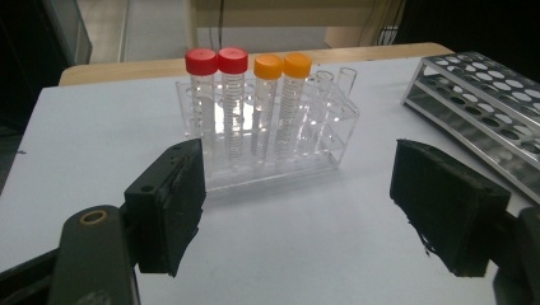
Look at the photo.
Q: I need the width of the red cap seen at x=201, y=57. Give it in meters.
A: 0.019 m
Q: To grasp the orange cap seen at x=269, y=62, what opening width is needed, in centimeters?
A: 2.0 cm
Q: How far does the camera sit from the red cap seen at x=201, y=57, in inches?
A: 7.0 in
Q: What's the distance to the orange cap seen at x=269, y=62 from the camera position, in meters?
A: 0.197 m
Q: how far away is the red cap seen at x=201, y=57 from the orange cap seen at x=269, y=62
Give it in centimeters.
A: 4.7 cm
